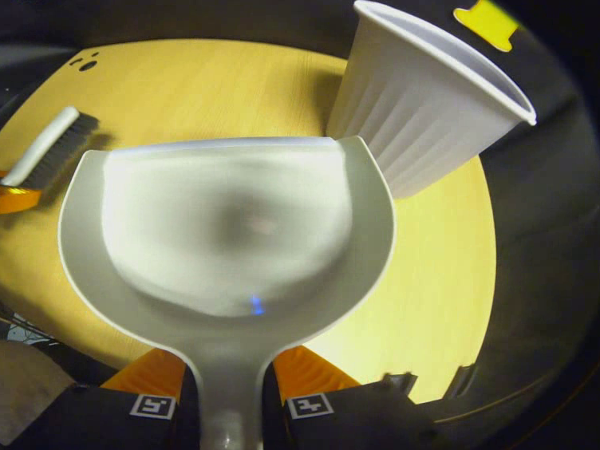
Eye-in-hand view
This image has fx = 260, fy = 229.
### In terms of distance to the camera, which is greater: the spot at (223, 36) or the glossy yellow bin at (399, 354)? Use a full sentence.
I don't see any glossy yellow bin in this image.

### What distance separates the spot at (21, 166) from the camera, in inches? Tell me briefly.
Close to 5.7in.

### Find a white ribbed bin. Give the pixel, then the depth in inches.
(419, 103), 6.8in

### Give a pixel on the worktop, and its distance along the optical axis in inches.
(435, 271), 13.9in

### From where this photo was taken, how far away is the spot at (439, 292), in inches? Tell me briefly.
The spot at (439, 292) sits about 13.5in away.

